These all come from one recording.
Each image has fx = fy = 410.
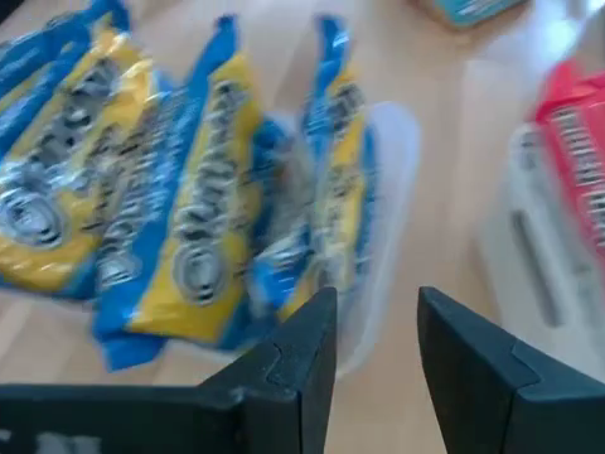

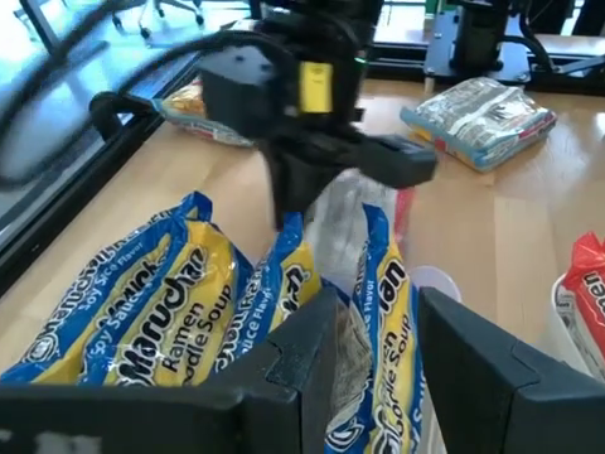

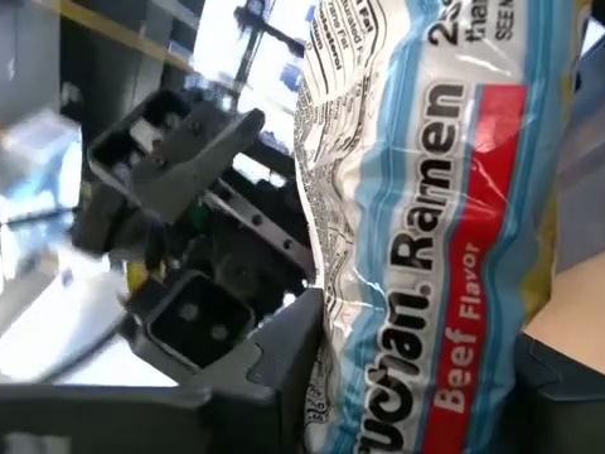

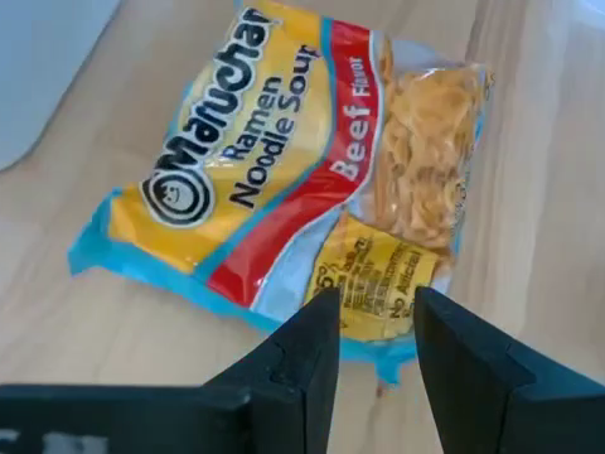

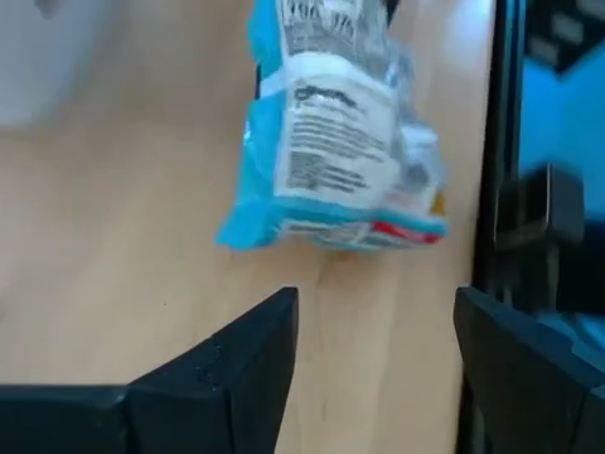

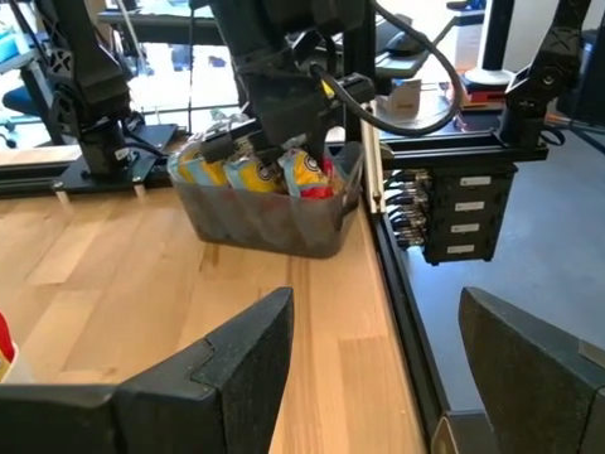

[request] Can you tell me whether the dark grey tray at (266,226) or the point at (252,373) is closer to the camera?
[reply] the point at (252,373)
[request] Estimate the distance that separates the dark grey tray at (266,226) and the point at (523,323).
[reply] 378 mm
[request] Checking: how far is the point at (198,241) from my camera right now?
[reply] 494 mm
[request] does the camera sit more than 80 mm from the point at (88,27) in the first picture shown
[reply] yes
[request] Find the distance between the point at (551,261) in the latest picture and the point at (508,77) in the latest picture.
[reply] 1359 mm
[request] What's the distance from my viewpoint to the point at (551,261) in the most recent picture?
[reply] 1538 mm
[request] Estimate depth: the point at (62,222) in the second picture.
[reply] 396 mm
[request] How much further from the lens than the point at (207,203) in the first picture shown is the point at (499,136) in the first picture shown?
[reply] 142 mm
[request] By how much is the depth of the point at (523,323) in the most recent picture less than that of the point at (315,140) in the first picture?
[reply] 81 mm
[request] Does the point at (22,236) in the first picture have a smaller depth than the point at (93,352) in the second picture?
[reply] yes
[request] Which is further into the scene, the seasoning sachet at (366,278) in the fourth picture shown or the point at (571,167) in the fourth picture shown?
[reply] the point at (571,167) in the fourth picture shown
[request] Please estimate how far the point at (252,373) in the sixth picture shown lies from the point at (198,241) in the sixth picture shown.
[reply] 437 mm
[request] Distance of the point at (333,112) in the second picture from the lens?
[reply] 262 mm
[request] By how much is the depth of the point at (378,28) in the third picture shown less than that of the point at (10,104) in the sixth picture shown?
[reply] 2280 mm
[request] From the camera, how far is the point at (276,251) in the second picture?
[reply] 199 mm
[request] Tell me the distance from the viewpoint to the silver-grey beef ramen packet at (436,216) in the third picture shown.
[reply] 66 mm
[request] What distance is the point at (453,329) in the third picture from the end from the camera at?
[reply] 76 mm
